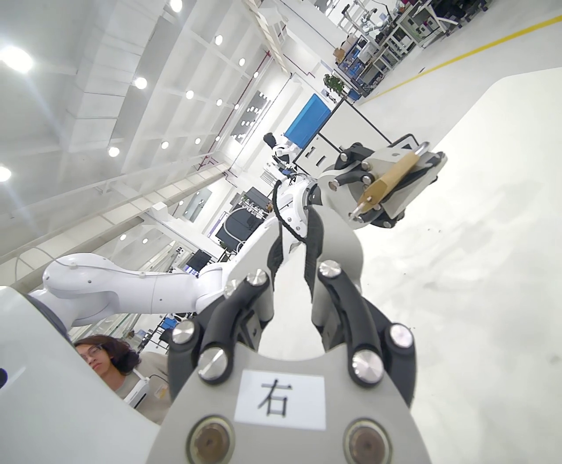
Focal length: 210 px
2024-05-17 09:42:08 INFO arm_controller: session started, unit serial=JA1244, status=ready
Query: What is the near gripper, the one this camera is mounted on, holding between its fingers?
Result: It isn't holding anything between its fingers.
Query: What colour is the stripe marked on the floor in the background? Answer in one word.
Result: Yellow
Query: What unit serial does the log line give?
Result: JA1244
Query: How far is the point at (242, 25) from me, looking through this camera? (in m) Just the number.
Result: 4.43
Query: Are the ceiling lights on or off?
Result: The ceiling lights are on.
